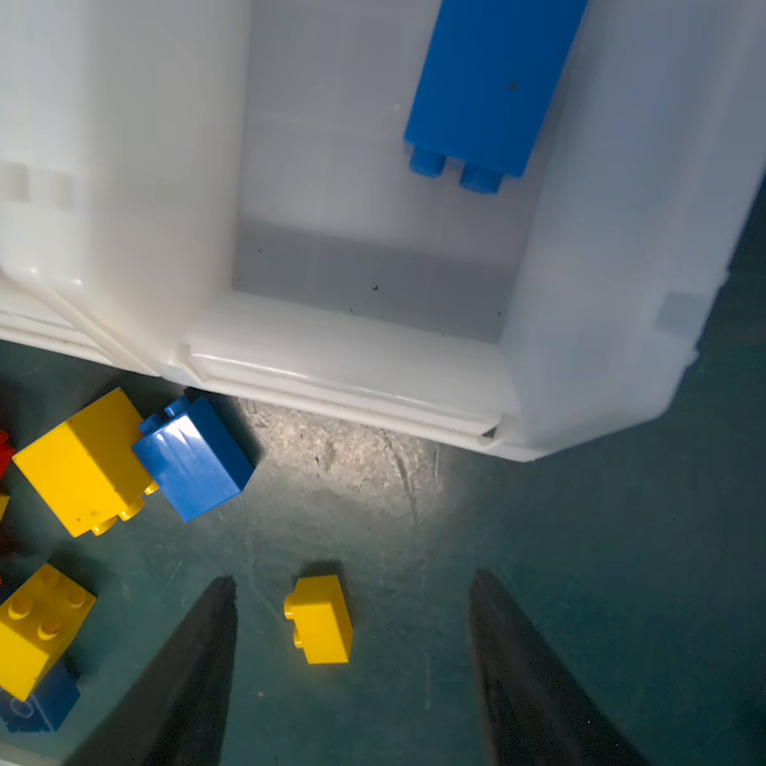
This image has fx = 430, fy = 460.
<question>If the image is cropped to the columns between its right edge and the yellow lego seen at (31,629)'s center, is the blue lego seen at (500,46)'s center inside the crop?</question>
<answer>yes</answer>
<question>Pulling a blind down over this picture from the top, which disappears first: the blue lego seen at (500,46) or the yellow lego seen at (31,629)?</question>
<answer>the blue lego</answer>
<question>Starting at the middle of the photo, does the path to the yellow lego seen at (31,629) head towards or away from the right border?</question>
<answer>away from</answer>
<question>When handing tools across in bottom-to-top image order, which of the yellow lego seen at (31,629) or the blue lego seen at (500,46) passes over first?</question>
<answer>the yellow lego</answer>
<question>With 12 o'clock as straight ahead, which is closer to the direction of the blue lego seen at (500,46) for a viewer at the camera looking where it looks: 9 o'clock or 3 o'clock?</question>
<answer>3 o'clock</answer>
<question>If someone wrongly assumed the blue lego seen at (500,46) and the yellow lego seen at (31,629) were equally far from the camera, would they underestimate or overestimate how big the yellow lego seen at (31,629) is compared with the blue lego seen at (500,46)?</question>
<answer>underestimate</answer>
